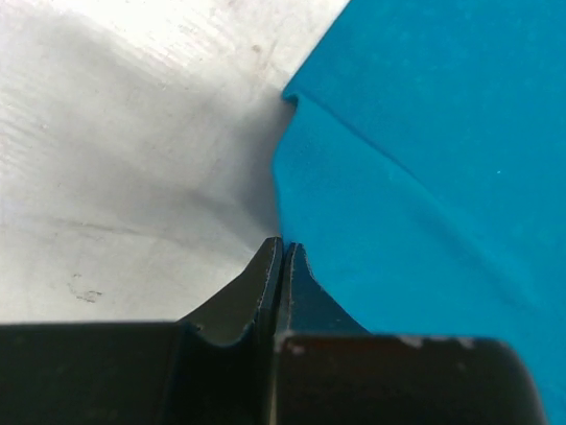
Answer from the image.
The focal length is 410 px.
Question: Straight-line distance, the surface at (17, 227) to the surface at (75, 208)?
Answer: 22 mm

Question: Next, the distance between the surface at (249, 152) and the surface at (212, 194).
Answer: 26 mm

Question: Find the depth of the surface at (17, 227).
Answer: 161 mm

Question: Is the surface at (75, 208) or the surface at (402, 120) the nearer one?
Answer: the surface at (75, 208)

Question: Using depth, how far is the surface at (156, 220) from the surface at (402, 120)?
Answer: 140 mm

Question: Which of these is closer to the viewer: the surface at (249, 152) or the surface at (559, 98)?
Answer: the surface at (249, 152)

